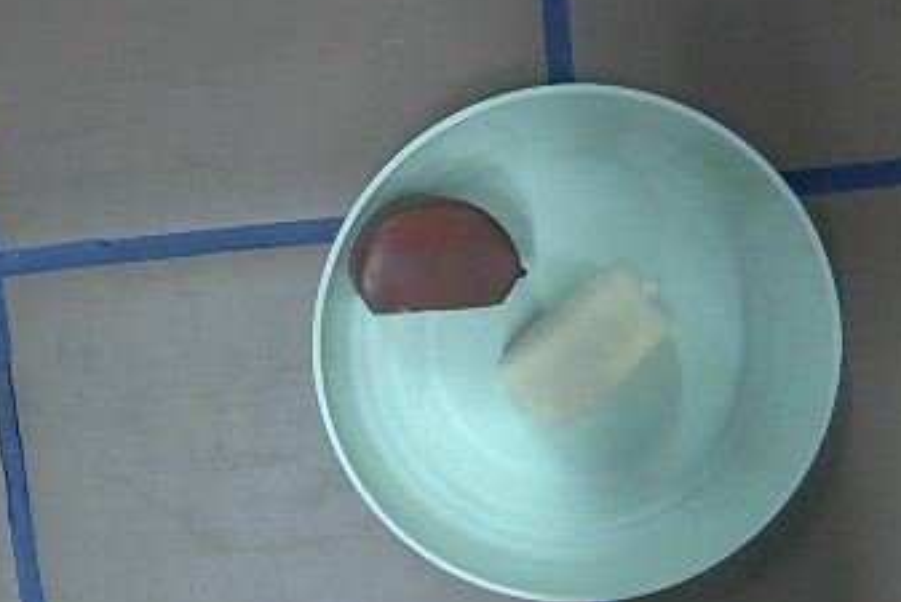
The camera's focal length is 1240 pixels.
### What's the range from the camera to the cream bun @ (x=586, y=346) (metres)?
About 0.477 m

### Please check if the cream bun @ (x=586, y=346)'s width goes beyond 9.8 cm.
Nope

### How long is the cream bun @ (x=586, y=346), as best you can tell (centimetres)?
About 6.8 cm

